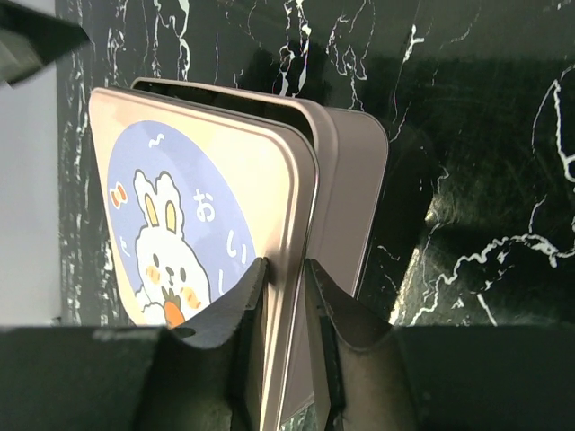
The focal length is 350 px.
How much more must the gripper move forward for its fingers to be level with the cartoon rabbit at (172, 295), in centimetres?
2.2 cm.
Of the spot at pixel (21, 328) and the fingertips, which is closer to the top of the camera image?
The fingertips.
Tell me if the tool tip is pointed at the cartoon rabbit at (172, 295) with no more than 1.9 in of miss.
No.
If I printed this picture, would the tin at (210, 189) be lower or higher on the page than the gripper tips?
Higher.
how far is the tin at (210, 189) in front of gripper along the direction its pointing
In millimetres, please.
36 mm.
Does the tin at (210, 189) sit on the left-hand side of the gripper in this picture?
Yes.
